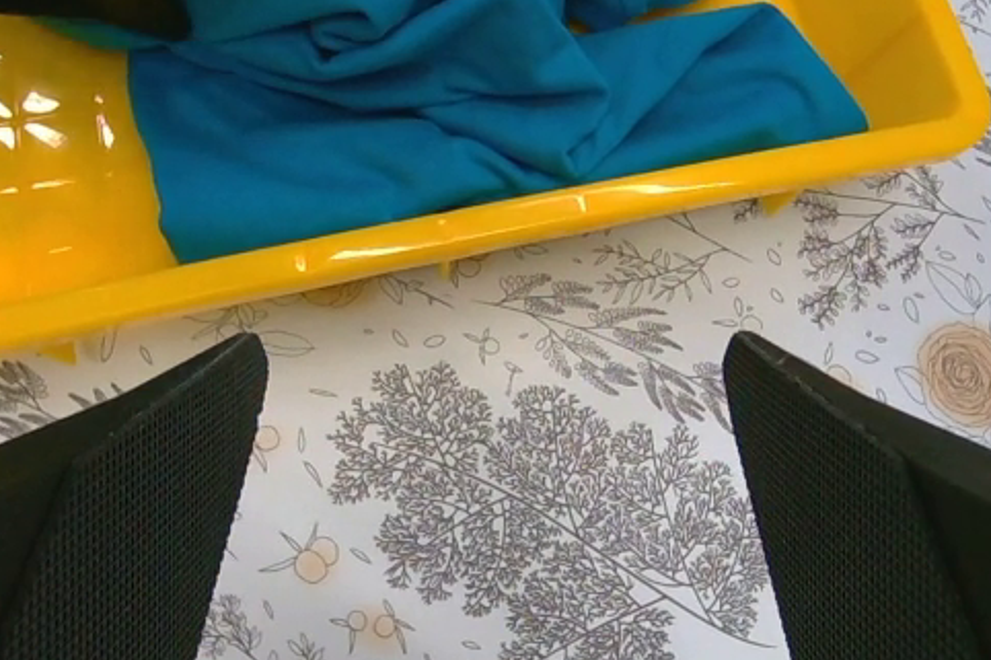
**Could you work out how far sideways the hand must move to line up with the teal shirt at pixel <418, 13>?**
Left: 2.5 centimeters.

**From the camera, how far is the teal shirt at pixel <418, 13>?**
24.9 centimeters.

